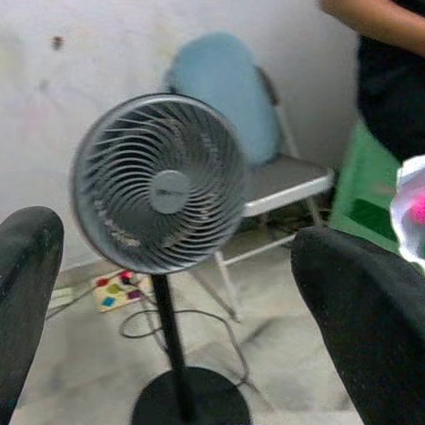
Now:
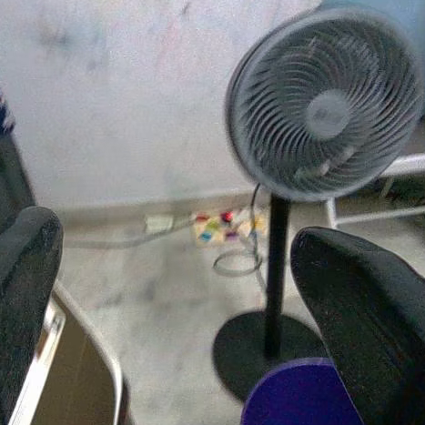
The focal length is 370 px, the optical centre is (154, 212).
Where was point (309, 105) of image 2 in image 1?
[152, 182]
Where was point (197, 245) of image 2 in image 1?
[100, 312]
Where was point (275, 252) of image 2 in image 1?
[164, 318]
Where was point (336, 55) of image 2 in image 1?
[167, 134]
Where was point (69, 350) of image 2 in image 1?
out of view
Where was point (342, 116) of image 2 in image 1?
[185, 187]
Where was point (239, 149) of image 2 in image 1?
[93, 236]
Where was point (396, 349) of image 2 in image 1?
on the gripper
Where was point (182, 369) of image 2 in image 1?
out of view
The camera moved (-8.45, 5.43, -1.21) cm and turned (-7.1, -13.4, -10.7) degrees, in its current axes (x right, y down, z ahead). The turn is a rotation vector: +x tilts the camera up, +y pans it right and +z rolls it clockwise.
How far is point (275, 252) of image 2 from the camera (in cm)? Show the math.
Match in image 1: (164, 318)
Lens distortion: small
With the camera's turn undone = (164, 318) rotated by (7.1, 13.4, 10.7) degrees = (235, 280)
Disparity in x = 235 - 275 = -40 px
Pixels from centre = 235 - 154 = 81 px
Depth = (focal length · move right - pixels from centre · move ahead) / disparity = (370 · (-8.45) - 81 · (-1.21)) / (-40) = (-3126.5 - (-98.01)) / (-40) = -3028.49 / (-40) = 75.7 cm
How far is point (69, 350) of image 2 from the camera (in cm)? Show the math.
Match in image 1: out of view, so can't triangulate
Depth ≈ 31.0 cm
